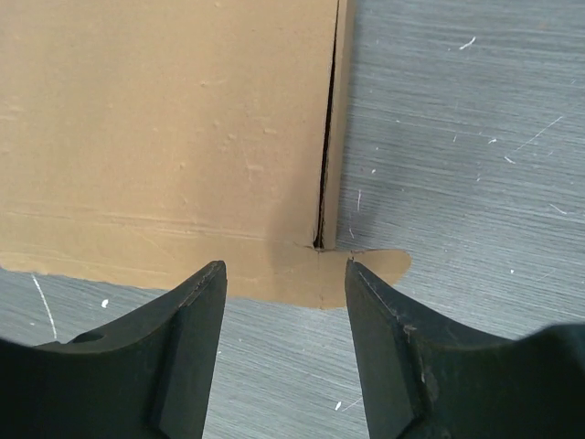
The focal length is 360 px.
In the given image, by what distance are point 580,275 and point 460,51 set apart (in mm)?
181

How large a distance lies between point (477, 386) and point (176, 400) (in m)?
0.067

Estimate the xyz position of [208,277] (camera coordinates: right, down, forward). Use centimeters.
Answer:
(-2.7, 1.8, 12.2)

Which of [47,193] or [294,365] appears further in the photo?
[294,365]

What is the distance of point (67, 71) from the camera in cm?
25.5

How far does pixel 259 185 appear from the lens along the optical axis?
0.707 ft

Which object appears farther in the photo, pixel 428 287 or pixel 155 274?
pixel 428 287

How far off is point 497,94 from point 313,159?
15.3 centimetres

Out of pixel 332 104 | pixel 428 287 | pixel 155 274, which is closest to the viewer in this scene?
pixel 332 104

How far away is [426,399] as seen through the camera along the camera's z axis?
0.064 meters

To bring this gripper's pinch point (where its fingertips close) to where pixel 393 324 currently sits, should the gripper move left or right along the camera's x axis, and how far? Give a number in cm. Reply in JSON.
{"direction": "right", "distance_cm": 2.7}

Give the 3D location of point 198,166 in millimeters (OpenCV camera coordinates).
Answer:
(-56, -36, 226)

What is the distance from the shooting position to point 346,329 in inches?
11.44

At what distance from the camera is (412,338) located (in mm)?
70

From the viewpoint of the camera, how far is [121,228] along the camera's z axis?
242mm

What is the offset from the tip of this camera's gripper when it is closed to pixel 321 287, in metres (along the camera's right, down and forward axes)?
(0.022, 0.021, 0.067)

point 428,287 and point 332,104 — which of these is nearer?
point 332,104

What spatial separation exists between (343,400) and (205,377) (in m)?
0.218

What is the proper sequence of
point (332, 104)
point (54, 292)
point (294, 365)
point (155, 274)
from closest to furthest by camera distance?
point (332, 104)
point (155, 274)
point (294, 365)
point (54, 292)

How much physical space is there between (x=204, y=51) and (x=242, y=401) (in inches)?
11.15

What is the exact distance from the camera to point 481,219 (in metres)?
0.263

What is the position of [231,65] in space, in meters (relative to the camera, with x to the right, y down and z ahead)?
(-0.036, -0.102, 0.231)

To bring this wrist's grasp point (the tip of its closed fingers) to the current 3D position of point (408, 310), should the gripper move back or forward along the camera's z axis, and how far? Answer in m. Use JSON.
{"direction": "back", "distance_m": 0.059}

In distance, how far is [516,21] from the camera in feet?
0.819

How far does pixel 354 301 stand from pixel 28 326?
0.383 meters

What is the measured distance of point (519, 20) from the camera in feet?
0.818

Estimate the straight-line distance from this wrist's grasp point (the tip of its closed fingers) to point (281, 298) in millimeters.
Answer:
82
